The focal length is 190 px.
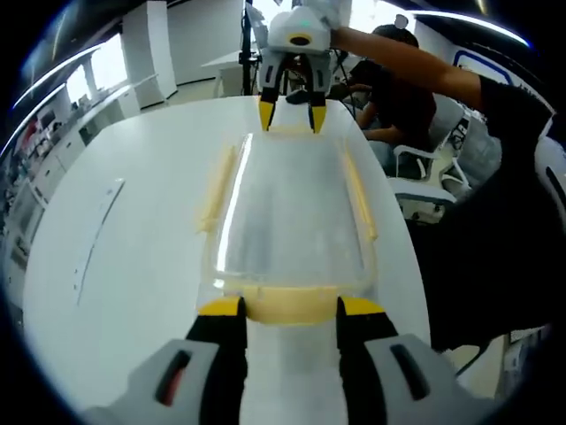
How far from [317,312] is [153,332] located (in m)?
0.21

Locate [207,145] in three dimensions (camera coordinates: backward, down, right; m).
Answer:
(-0.371, -0.147, -0.177)

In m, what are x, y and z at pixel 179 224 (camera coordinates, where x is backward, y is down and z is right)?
(-0.250, 0.020, -0.165)

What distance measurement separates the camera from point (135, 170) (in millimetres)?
327

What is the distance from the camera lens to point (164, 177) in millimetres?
311

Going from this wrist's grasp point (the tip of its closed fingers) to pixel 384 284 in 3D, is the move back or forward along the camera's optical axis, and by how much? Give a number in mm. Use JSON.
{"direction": "forward", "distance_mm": 84}

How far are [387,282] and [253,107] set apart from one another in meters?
0.56

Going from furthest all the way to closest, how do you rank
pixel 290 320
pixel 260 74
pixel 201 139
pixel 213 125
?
1. pixel 213 125
2. pixel 201 139
3. pixel 260 74
4. pixel 290 320

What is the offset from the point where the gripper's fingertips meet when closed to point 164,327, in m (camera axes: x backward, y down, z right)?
(-0.036, 0.093, -0.149)

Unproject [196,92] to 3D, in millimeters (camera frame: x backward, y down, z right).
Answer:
(-3000, -2504, -1898)

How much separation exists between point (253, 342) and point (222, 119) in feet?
1.67

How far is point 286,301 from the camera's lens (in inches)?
4.18

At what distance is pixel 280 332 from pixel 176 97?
4.43m

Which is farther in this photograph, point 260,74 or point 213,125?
point 213,125

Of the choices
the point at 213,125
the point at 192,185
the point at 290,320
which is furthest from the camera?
the point at 213,125

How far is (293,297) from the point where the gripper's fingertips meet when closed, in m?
0.02

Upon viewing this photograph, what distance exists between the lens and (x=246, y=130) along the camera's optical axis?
408mm

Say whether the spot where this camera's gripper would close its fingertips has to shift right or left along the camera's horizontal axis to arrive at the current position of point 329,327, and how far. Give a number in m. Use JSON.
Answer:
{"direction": "right", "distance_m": 0.051}

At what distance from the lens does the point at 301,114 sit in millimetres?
475

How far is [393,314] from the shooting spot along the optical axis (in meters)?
0.18

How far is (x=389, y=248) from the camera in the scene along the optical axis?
9.46 inches

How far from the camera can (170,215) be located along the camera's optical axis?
0.26 meters

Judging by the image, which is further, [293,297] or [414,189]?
[414,189]

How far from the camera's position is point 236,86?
2053 mm

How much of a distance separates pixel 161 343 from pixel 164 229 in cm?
16.9

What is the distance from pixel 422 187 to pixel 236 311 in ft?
1.87

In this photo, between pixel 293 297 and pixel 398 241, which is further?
pixel 398 241
